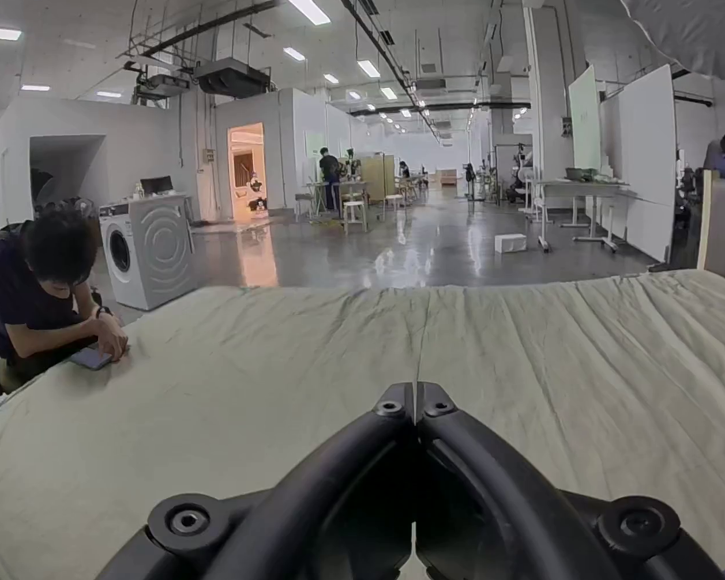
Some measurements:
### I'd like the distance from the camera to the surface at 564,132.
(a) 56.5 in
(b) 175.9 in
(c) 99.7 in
(b)

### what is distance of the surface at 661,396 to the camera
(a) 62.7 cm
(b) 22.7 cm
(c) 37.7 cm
(c)

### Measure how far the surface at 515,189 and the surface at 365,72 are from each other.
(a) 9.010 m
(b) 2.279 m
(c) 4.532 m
(c)

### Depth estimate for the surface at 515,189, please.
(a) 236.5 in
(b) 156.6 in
(a)

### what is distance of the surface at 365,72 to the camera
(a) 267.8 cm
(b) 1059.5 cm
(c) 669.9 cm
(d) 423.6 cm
(c)

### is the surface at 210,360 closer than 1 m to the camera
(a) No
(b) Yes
(b)

